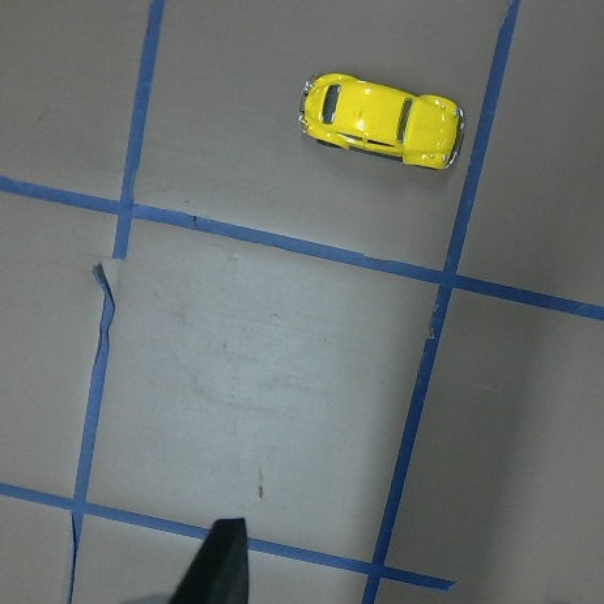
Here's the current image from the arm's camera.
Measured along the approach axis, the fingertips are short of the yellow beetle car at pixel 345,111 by 0.261 m.
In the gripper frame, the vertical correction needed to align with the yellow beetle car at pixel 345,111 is 0.167 m up.
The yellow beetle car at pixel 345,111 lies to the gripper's left.
